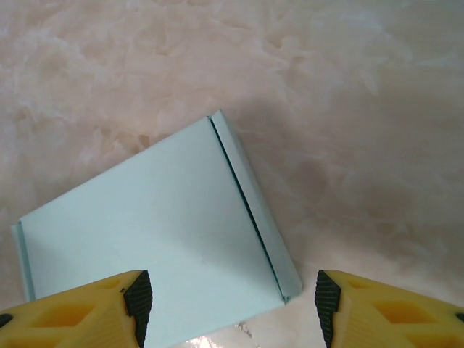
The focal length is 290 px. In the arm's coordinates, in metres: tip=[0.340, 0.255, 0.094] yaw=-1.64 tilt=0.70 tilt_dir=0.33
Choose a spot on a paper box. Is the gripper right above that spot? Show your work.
Paper box: pixel (179, 213)
Going straight down, the gripper lands at: (261, 268)
Offset right in the image ≈ -0.043 m
Offset up in the image ≈ 0.026 m
Image right, in the arm's axes = (cos(yaw), sin(yaw)) = (cos(-1.64), sin(-1.64)) = (-0.069, -0.998)
Image up, in the arm's axes = (-sin(yaw), cos(yaw)) = (0.998, -0.069)
Move = offset right × image right + offset up × image up = -0.043 × (-0.069, -0.998) + 0.026 × (0.998, -0.069) = (0.029, 0.041) m
Goal = tip + move = (0.340, 0.255) + (0.029, 0.041) = (0.369, 0.296) m
Length of the move = √(0.029² + 0.041²) = 0.050 m
Lined up (within 0.02 m)? 0.050 ≥ 0.02, so no
